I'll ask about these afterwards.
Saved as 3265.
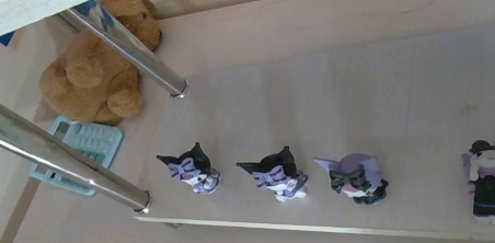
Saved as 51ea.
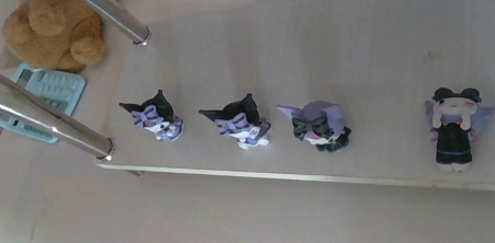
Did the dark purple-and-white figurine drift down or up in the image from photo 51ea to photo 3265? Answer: down
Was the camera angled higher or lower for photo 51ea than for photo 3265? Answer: lower
